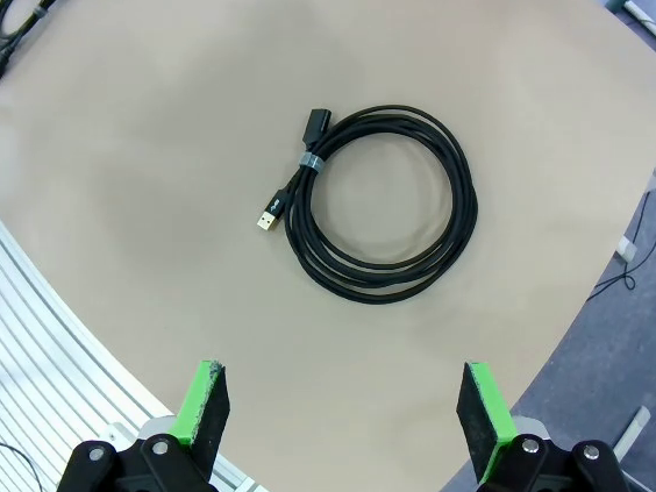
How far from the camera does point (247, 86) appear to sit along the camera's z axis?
0.357 meters

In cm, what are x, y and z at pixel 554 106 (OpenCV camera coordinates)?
(20.8, -13.1, 33.5)

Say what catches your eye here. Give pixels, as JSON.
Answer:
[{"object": "USB cable", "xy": [307, 163]}]

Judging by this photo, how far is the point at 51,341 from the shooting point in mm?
501

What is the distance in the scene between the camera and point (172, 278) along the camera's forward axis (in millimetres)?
345

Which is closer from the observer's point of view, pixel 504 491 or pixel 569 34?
pixel 504 491

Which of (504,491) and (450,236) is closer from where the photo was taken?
(504,491)

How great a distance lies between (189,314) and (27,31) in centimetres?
41.6

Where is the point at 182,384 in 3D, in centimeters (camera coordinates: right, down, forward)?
(-12.7, 11.9, 33.5)

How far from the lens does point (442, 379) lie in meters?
0.320

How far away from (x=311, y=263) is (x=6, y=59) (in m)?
0.465

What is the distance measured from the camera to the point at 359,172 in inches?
13.46

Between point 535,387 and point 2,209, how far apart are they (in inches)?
52.11

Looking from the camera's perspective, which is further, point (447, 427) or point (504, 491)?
point (447, 427)

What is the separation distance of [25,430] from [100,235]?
420mm

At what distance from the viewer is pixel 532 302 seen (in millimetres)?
320

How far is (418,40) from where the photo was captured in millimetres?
350

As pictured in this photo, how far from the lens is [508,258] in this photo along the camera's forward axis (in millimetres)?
326
